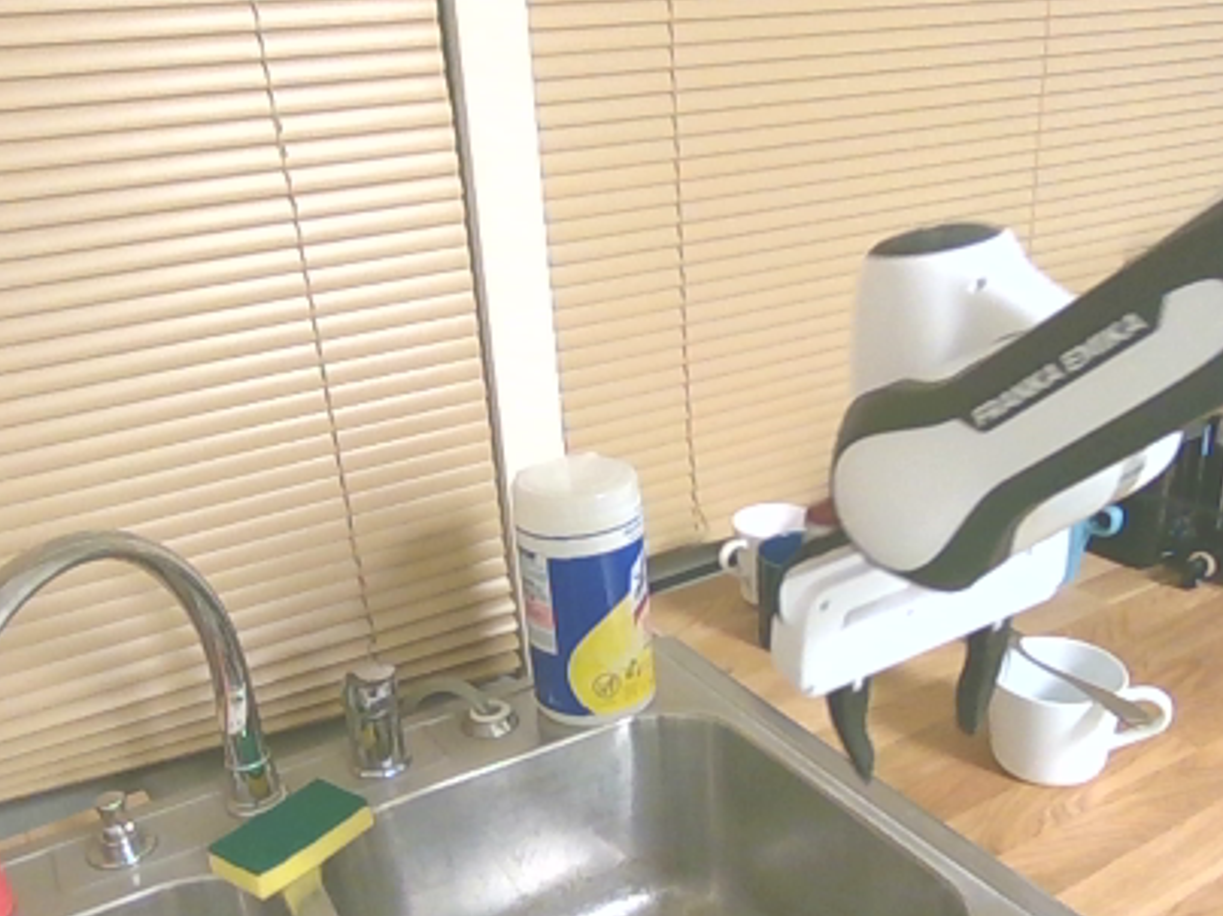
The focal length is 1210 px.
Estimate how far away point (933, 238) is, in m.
0.62
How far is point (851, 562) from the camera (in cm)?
69.5
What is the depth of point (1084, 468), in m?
0.47
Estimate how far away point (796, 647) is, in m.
0.70
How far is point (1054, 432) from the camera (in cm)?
47.7
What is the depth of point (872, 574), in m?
0.69
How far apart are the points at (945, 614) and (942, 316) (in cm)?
20.3
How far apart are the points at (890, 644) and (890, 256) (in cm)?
23.5
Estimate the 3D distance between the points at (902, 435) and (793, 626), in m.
0.20
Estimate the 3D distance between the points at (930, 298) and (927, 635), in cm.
22.2
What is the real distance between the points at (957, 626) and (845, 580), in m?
0.10
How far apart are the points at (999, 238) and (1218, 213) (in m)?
0.20
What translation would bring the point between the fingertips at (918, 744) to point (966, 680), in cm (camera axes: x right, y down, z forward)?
3.2, -4.3, -0.3
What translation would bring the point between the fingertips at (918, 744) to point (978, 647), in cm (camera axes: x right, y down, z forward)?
3.2, -6.7, -2.8
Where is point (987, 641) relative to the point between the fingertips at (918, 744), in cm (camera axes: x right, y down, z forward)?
3.6, -7.1, -3.4
